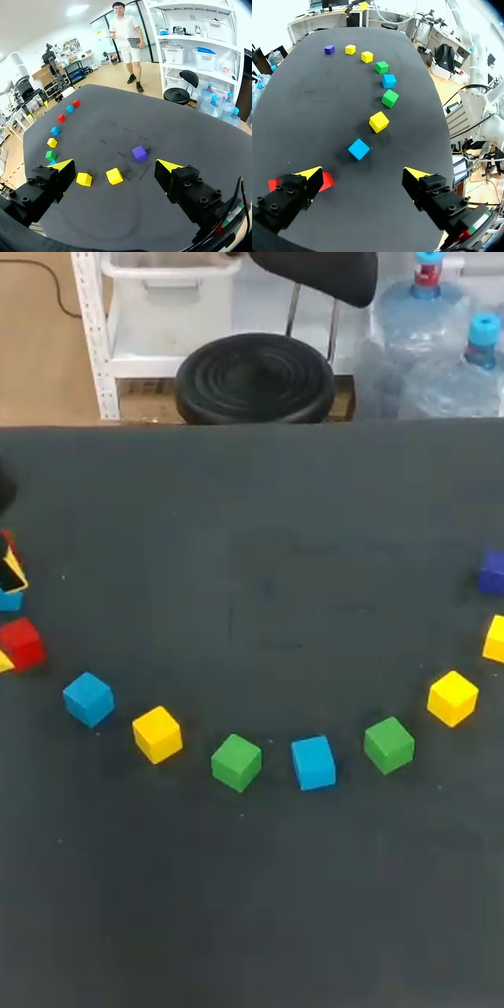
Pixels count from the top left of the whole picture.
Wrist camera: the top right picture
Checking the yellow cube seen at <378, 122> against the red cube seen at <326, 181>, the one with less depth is the red cube.
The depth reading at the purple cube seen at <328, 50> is thirty-five centimetres.
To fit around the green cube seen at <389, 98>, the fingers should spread four centimetres.
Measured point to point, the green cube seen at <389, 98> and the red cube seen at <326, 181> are twenty-two centimetres apart.
